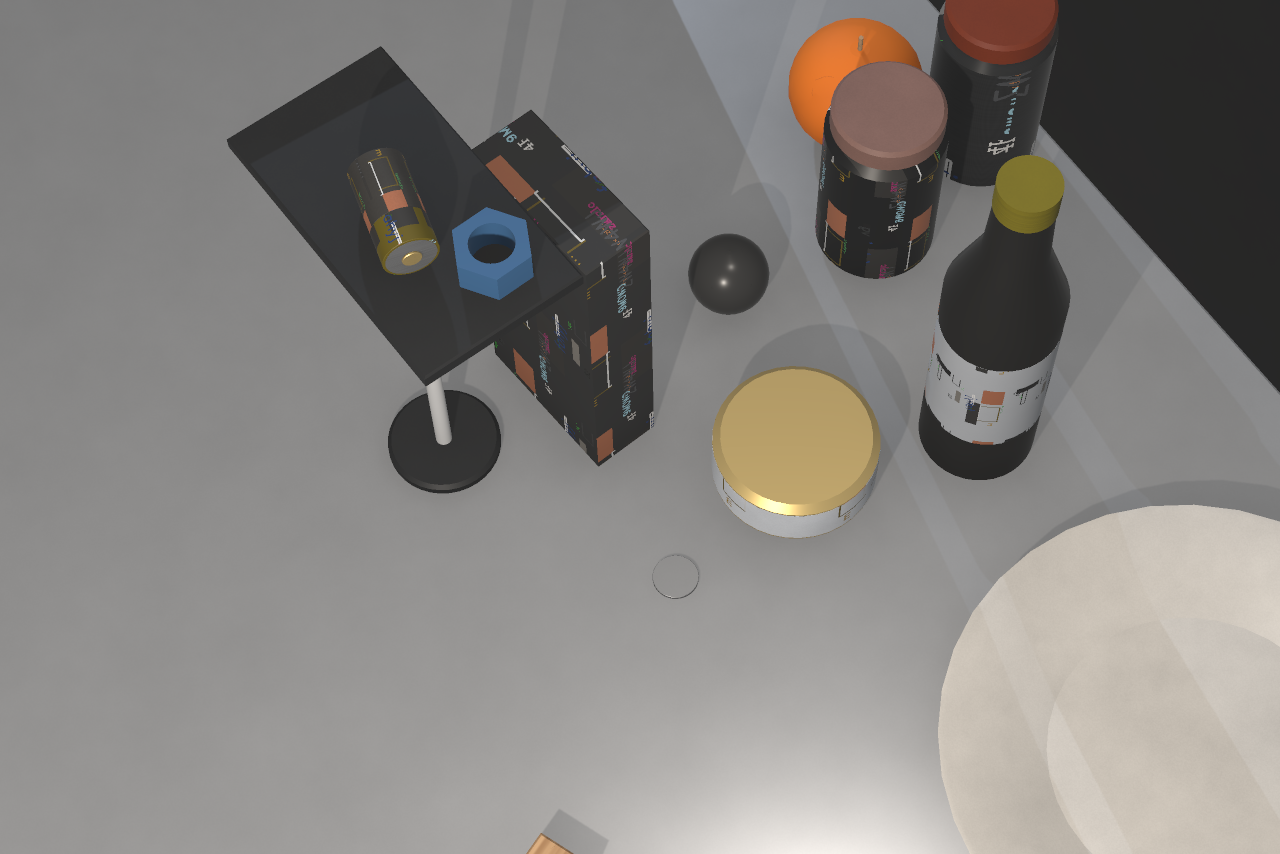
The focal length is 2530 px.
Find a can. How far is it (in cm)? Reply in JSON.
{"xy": [795, 452], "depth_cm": 126.9}
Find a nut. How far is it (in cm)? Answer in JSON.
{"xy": [489, 233], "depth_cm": 109.3}
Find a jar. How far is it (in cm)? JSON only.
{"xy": [881, 169], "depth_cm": 126.1}
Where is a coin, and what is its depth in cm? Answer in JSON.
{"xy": [675, 577], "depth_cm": 127.4}
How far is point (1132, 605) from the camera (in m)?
1.257
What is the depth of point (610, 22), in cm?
143.7
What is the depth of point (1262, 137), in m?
1.762
